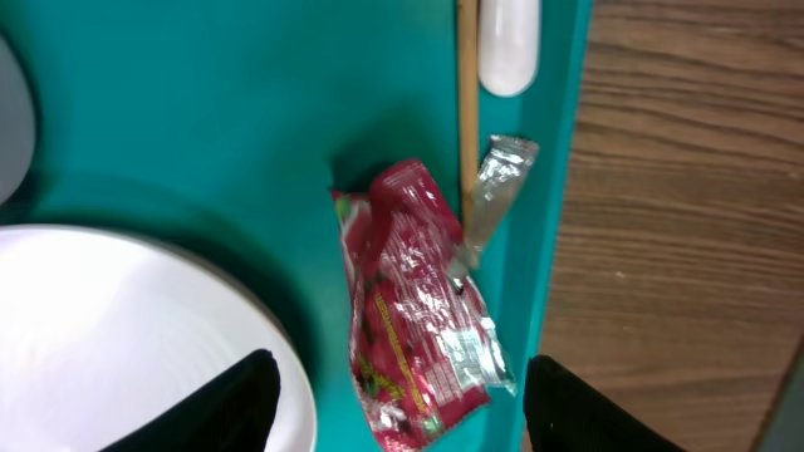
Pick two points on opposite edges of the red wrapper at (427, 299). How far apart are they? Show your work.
Real size ≈ 5.2 cm
Edges: (352, 324), (474, 285)
Size in pixels = √((474 - 352)² + (324 - 285)²) = 128 px
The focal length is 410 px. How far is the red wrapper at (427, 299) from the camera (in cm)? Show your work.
Distance from the camera = focal length · real size / size in pixels = 410 · 5.2 / 128 = 16.7 cm
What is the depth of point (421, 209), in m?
0.15
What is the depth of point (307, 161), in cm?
16.5
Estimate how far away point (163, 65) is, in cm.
14.9
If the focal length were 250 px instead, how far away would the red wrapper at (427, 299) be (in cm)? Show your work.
Distance from the camera = focal length · real size / size in pixels = 250 · 5.2 / 128 = 10.2 cm
